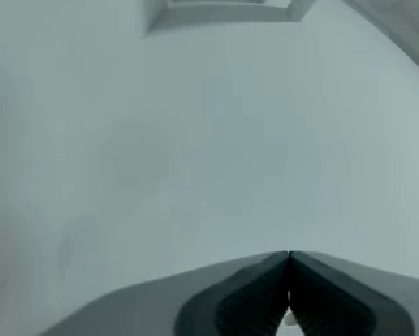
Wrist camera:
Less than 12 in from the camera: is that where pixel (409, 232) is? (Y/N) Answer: N
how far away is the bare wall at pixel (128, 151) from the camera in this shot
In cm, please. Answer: around 54.5 cm
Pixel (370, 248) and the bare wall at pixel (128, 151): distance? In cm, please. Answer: around 88.3 cm
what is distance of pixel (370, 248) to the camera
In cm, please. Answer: around 55.2 cm
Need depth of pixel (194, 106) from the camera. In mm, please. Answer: around 575 mm
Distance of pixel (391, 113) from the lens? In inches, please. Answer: around 25.3 in
